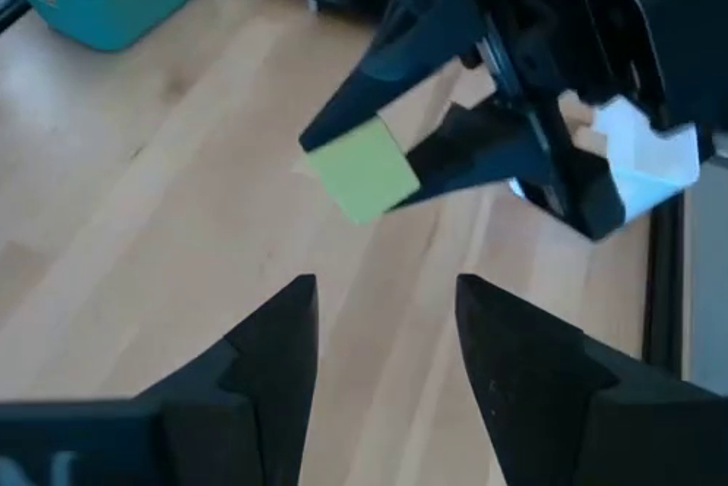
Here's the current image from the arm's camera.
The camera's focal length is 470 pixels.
Give me the width of the green block, please.
3.1 cm
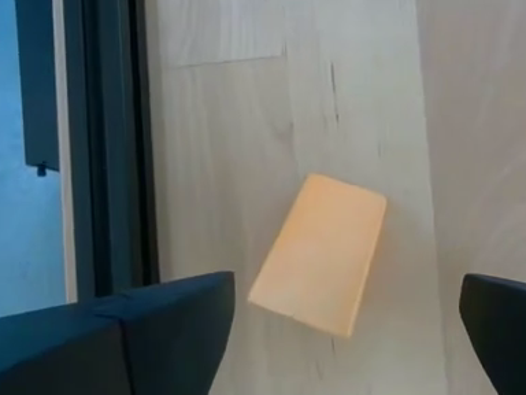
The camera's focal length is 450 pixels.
Give me the width of the orange block, please.
3.3 cm
